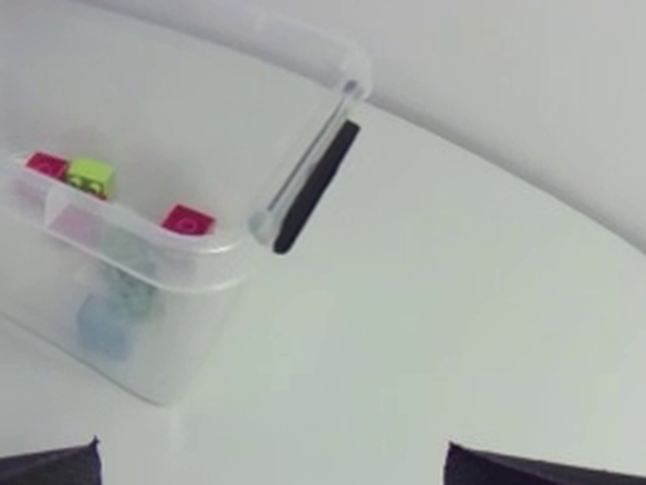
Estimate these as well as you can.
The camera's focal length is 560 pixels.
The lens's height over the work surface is 31.5 cm.
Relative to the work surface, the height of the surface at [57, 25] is 12.9 cm.
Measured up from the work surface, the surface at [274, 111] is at 12.2 cm.
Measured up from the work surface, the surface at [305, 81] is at 15.0 cm.
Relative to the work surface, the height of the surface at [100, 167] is 3.2 cm.
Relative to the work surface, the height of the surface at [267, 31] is 16.9 cm.
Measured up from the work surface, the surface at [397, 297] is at 0.0 cm.
